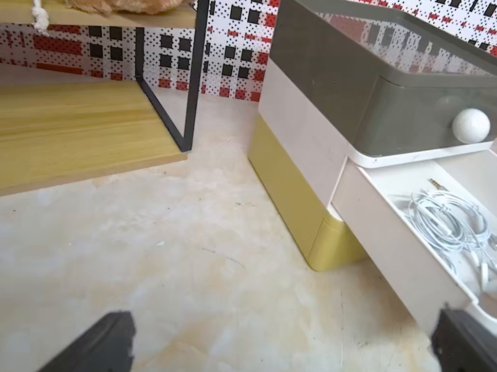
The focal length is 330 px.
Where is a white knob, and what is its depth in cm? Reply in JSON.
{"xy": [471, 122], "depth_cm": 27.9}
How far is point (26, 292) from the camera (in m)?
0.264
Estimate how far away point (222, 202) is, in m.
0.393
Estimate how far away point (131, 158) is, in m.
0.397
